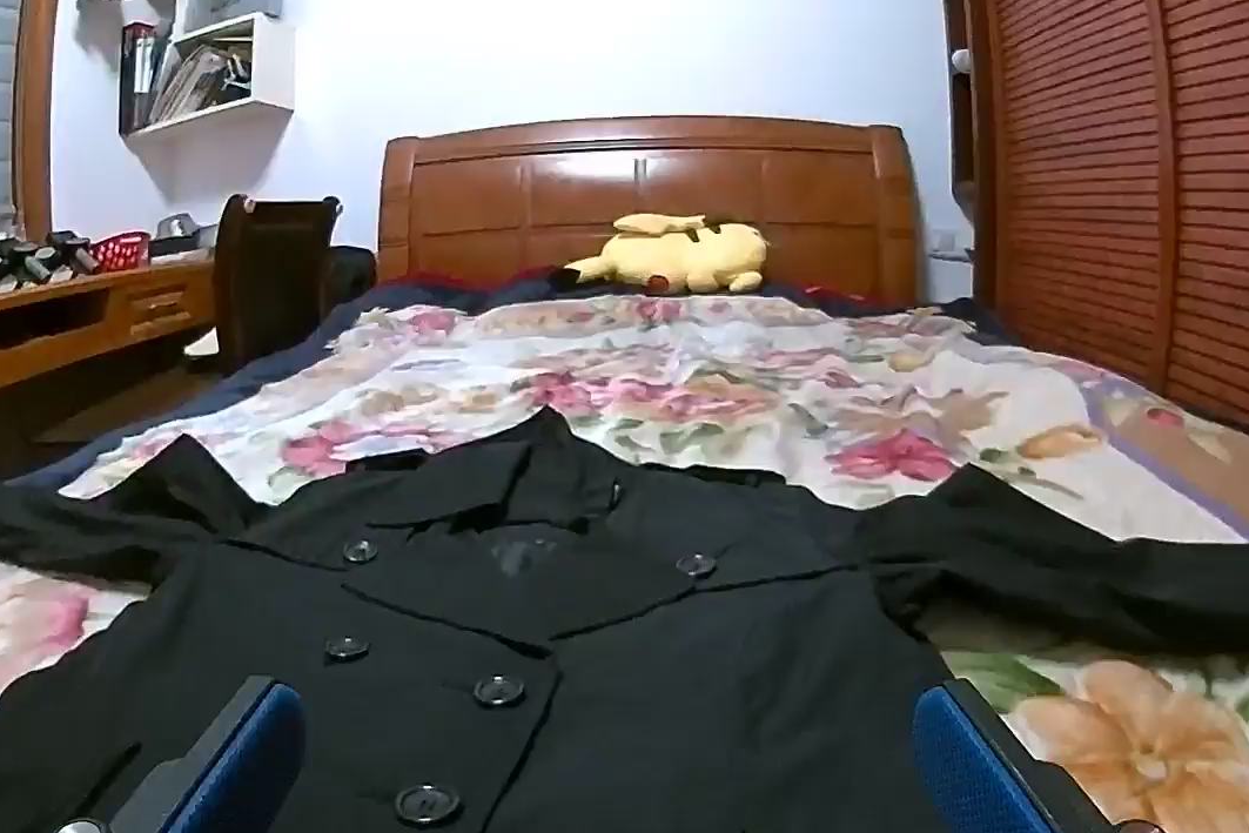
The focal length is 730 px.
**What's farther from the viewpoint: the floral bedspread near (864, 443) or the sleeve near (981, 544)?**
It's the floral bedspread.

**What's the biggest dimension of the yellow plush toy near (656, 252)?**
around 36.8 centimeters

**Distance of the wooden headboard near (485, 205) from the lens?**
177.8 centimeters from the camera.

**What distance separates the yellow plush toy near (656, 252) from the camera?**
It's 157.4 centimeters away.

